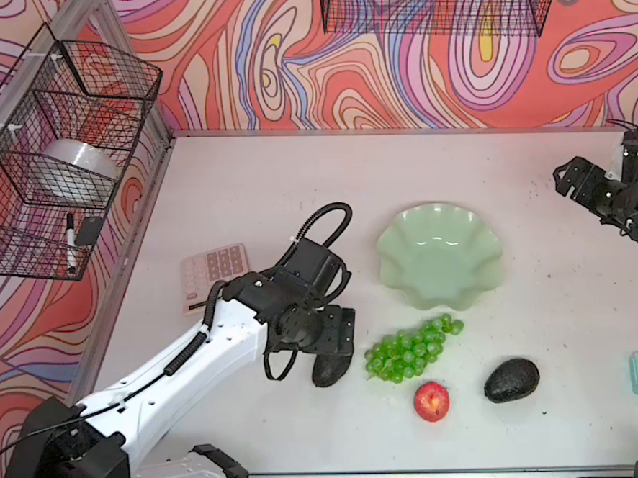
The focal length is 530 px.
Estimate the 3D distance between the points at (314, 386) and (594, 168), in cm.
55.9
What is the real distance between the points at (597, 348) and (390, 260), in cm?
38.8
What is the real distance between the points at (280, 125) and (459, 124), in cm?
43.0
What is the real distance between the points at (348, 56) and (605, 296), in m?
0.704
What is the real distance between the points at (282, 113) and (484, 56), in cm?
47.9
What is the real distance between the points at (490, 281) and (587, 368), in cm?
21.4
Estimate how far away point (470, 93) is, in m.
1.211
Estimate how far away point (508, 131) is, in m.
1.286
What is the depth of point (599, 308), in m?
0.961
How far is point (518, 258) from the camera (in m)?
1.028
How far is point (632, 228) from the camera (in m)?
0.685
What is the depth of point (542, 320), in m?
0.941
